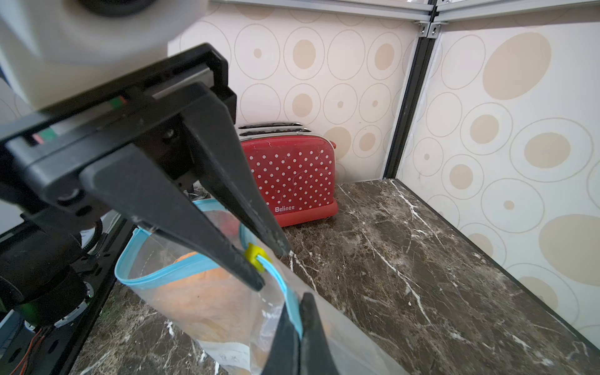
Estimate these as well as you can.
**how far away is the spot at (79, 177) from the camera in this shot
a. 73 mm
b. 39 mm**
a

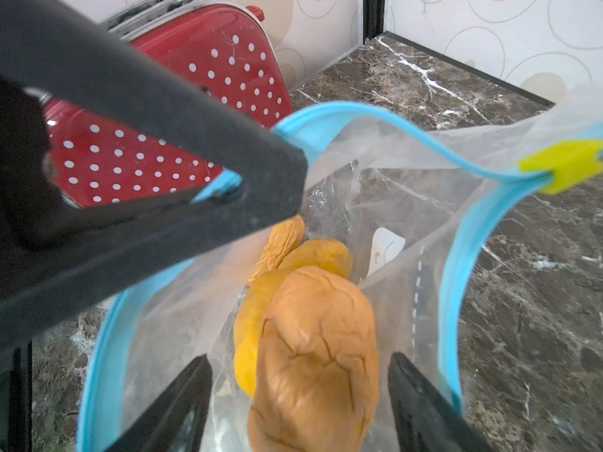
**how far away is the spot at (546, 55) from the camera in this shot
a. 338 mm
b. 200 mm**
a

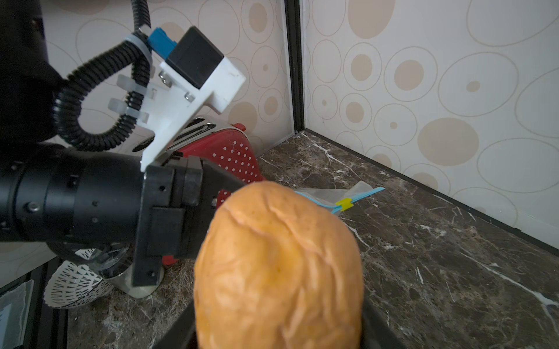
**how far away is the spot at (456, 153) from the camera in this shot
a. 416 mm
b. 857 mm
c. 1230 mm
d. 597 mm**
a

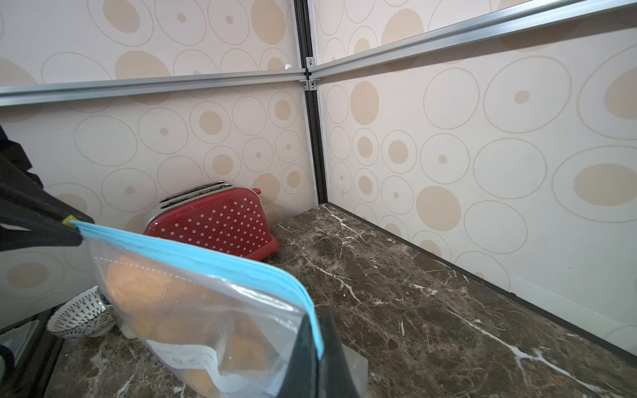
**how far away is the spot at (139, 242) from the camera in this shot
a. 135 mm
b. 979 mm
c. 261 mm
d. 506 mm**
a

